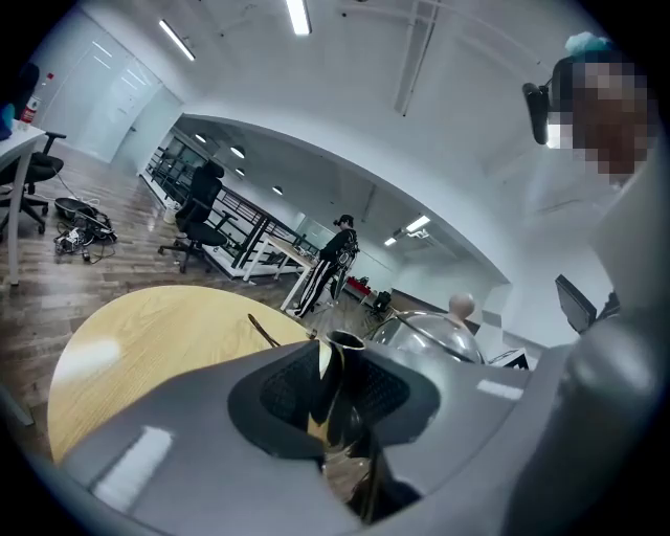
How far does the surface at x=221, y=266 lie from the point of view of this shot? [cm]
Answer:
around 185.5 centimetres
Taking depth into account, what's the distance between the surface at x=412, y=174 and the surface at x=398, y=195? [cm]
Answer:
around 34.7 centimetres
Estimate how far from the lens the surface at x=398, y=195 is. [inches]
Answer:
around 73.9 inches
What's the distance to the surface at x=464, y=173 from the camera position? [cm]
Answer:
around 168.1 centimetres
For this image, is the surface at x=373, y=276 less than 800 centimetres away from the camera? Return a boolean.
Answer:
true
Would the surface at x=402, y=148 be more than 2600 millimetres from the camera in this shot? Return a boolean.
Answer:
false
